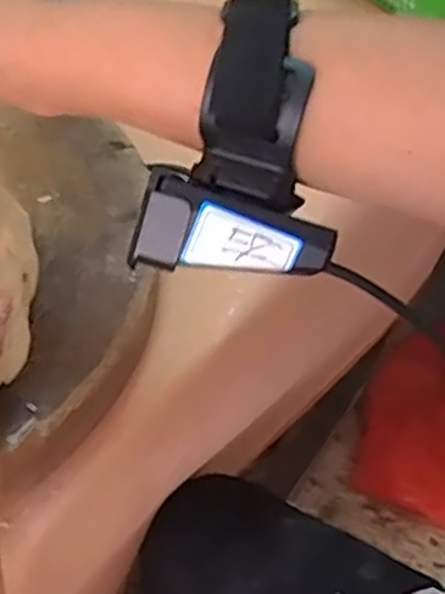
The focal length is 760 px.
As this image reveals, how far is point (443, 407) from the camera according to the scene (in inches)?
47.48

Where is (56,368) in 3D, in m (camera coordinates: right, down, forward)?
(-0.078, 0.033, 0.362)

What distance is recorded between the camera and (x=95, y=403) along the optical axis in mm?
364

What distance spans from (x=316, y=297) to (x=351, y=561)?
14.02 inches

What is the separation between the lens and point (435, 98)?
244 millimetres

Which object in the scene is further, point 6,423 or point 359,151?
point 6,423

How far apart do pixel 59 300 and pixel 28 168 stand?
3.97 inches

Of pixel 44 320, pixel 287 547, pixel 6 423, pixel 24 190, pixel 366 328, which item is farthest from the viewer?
pixel 366 328

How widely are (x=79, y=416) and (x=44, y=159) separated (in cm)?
17.3

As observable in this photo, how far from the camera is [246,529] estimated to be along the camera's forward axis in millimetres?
564

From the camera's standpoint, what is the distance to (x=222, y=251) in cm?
28.5

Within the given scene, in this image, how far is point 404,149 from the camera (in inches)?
10.15

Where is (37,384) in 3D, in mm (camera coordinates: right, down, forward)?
(-85, 40, 355)

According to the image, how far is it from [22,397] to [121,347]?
0.177ft

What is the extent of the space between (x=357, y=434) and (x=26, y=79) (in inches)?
40.05

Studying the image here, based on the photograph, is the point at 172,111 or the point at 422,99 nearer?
the point at 422,99

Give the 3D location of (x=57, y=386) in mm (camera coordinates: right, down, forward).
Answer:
(-76, 40, 356)

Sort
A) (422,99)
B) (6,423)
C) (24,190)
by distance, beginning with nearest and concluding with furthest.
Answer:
(422,99), (6,423), (24,190)

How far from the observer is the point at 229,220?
281mm

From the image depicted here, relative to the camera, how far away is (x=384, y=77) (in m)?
0.244

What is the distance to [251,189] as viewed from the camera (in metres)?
0.278

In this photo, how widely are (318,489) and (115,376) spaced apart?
85.1cm

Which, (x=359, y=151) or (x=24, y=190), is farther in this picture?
(x=24, y=190)
